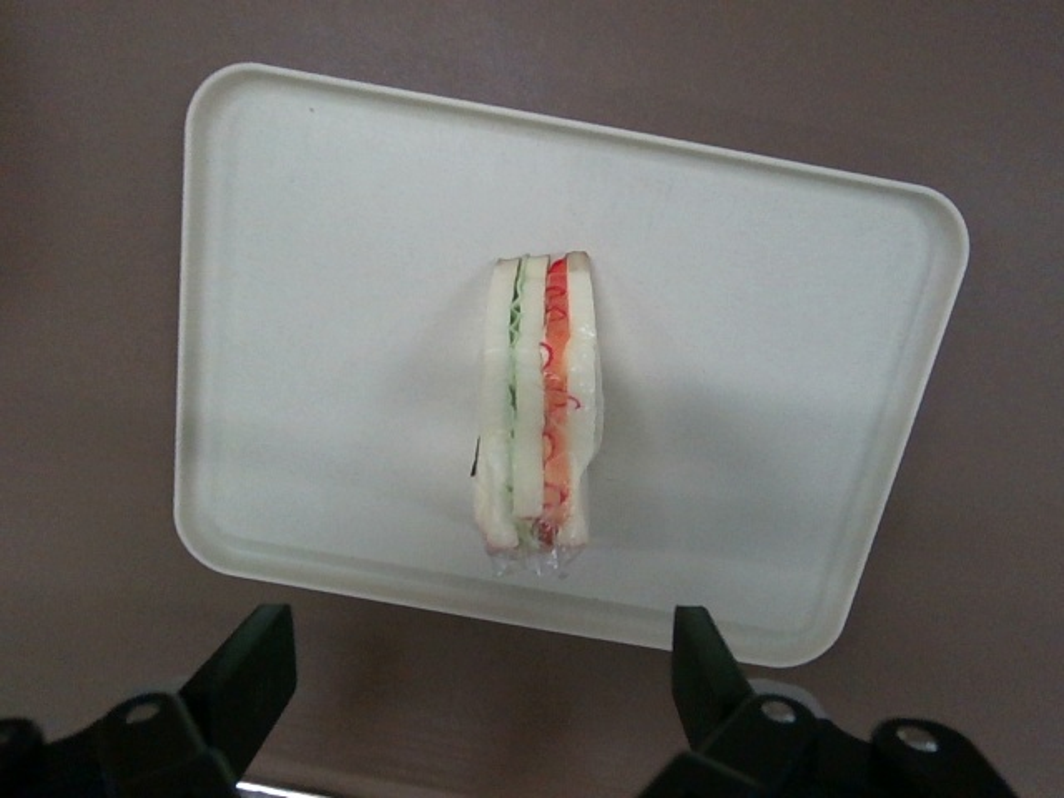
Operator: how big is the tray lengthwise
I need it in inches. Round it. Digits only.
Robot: 15
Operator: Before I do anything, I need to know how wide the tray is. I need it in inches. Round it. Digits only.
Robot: 11
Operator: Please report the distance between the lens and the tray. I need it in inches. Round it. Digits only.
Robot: 13
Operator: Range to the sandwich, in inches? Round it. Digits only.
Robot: 10
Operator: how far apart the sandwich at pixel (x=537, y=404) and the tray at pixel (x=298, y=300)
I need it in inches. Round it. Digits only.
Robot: 6
